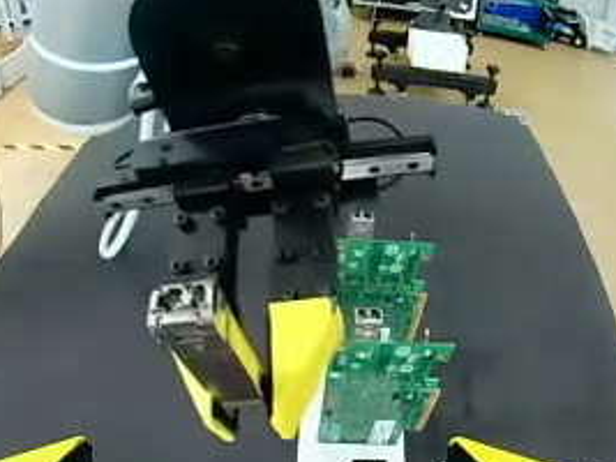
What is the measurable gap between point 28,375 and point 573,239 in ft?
1.950

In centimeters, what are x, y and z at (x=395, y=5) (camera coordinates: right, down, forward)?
(66.5, -170.8, 337.4)

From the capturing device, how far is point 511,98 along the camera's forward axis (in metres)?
2.561

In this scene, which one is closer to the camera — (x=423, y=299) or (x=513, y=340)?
(x=423, y=299)

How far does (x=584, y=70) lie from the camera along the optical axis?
3.070 m

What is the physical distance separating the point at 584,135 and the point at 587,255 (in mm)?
2211

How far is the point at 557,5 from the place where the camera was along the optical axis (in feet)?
11.163

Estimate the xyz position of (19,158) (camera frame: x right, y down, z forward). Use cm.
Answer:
(-141.3, -39.0, 209.8)

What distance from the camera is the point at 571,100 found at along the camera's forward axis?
261.2cm

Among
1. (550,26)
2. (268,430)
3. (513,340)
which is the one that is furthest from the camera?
(550,26)

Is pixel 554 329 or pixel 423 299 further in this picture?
pixel 554 329

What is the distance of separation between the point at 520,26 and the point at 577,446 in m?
3.874

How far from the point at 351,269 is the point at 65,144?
225.4 cm

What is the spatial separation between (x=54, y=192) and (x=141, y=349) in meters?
0.309

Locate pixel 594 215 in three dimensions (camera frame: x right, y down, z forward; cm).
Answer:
(117.5, -8.6, 176.5)

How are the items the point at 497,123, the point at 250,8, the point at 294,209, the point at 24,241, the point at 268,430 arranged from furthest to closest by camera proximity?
the point at 497,123 → the point at 24,241 → the point at 268,430 → the point at 294,209 → the point at 250,8

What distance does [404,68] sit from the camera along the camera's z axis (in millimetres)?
2428

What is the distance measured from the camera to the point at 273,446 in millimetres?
337

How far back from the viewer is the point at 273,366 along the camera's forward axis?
0.431ft

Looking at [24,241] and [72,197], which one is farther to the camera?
[72,197]

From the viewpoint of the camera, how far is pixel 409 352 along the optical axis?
0.245 m

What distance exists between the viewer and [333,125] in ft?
0.588
